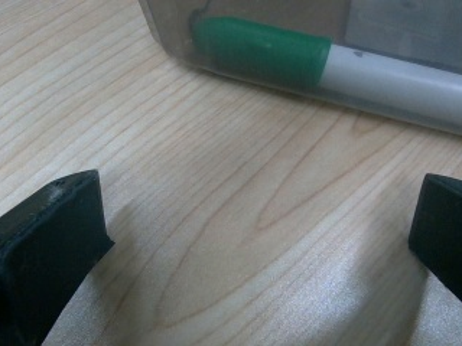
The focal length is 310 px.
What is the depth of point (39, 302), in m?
0.061
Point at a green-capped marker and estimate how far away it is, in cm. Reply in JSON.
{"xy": [276, 55], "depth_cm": 10.5}
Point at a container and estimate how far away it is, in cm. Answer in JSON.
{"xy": [316, 58], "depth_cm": 10.2}
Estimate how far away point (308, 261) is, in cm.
9.7
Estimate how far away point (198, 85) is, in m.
0.123
